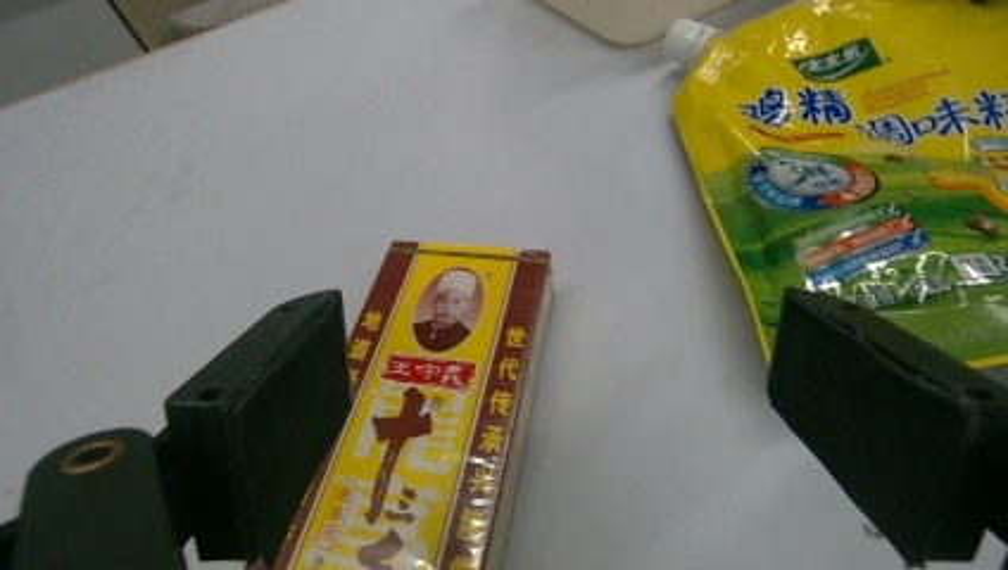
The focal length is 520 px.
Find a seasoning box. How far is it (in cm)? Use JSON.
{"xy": [410, 492], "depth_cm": 13.2}
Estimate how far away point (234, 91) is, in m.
0.32
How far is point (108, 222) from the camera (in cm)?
25.6
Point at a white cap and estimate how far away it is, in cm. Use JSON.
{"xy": [690, 34], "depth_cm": 25.1}
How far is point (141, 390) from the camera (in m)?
0.19
